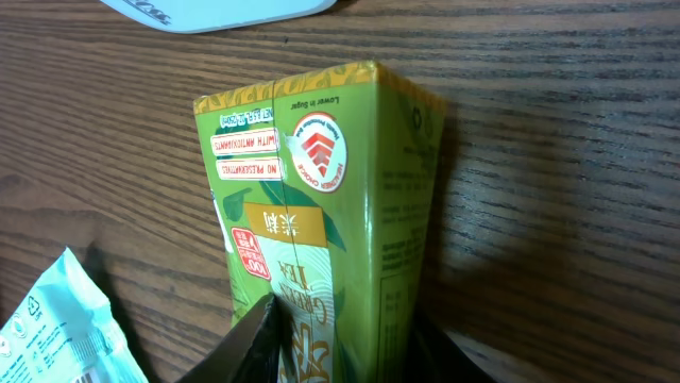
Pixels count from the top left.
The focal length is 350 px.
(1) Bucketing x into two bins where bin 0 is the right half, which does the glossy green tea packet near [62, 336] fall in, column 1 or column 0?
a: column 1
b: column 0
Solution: a
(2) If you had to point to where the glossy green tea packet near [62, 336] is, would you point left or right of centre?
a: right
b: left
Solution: b
